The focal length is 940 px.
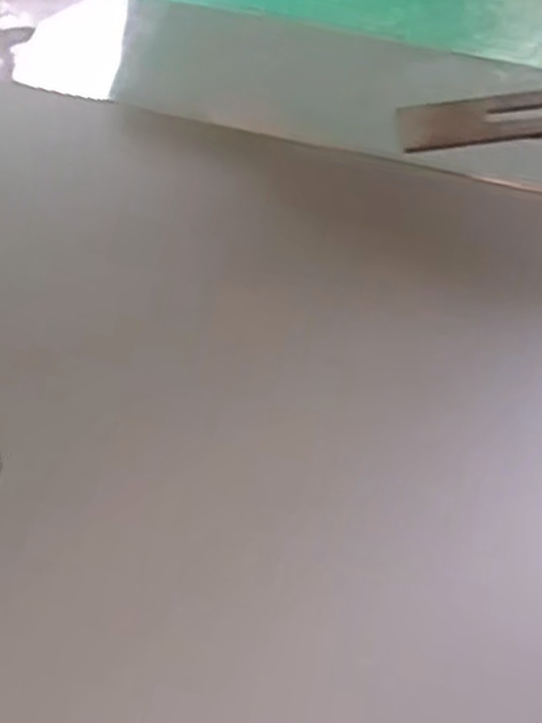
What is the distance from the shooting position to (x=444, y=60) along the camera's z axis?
0.65m

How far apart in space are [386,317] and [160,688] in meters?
0.39

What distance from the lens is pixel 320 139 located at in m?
0.72

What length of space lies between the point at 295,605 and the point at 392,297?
29.8 cm

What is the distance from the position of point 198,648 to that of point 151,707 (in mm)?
64

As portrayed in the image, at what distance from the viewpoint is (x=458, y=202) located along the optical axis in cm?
73.2

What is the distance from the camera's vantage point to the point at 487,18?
6.341ft

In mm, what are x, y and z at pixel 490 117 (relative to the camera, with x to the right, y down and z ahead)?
(153, -171, 646)

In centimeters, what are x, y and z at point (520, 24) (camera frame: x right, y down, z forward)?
(52.8, -71.4, 194.0)

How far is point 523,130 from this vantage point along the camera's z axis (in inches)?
25.24

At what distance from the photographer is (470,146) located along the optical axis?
2.099ft

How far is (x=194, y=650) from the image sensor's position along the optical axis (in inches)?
34.68

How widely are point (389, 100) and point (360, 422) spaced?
29.1cm

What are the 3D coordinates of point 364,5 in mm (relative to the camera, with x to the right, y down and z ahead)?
(193, -733, 1885)

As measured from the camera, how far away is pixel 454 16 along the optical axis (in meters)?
1.92

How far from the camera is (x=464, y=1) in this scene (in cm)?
192.8
